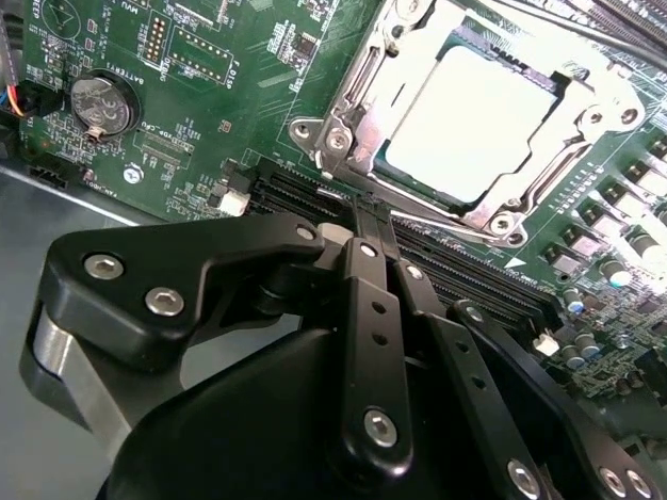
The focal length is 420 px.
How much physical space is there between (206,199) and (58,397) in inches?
4.09

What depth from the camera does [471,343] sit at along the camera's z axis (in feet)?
0.320

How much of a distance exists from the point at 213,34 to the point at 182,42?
0.011m

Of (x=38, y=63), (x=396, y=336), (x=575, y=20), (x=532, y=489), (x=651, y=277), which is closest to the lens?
(x=532, y=489)

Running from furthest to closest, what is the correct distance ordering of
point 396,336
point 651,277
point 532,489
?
point 651,277
point 396,336
point 532,489

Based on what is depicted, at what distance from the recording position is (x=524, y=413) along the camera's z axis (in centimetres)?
9.7

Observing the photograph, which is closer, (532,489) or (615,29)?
(532,489)

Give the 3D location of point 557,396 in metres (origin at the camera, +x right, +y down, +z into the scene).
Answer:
(0.052, 0.034, 0.097)

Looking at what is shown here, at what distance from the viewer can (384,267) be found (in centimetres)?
11.5

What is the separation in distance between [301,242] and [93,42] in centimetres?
10.3

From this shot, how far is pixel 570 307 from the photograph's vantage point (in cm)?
17.9

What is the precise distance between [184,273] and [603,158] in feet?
0.479

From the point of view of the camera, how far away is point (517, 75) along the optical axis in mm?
128

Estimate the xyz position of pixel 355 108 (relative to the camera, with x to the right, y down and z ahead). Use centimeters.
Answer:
(0.7, -4.7, 13.9)

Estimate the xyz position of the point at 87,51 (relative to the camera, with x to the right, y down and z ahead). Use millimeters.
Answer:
(-83, -67, 139)

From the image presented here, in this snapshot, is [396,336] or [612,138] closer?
[396,336]

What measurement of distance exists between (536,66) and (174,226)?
11.6cm

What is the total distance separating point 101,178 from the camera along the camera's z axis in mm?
168

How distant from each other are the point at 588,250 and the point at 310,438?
5.66 inches

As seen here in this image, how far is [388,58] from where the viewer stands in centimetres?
12.9

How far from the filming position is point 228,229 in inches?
3.88

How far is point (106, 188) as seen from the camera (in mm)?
170

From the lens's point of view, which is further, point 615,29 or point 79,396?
point 615,29
